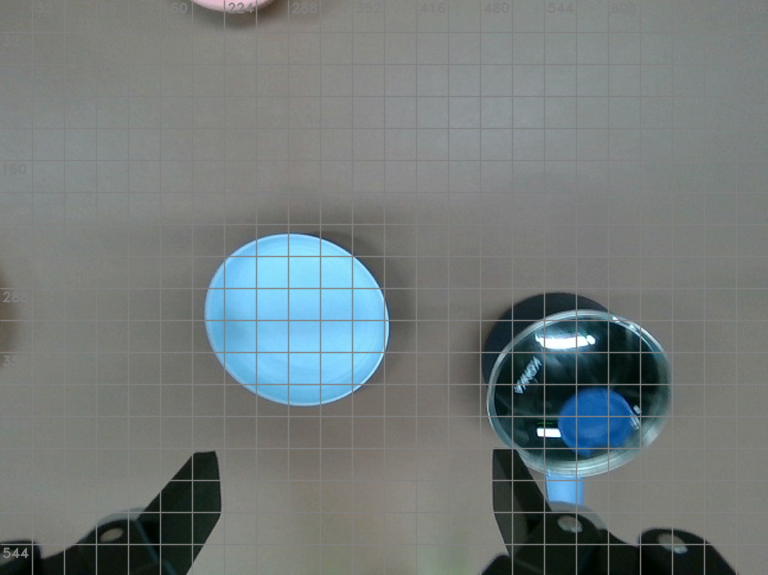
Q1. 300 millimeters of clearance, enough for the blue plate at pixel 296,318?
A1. Yes

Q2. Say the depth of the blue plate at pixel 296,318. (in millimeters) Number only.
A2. 519

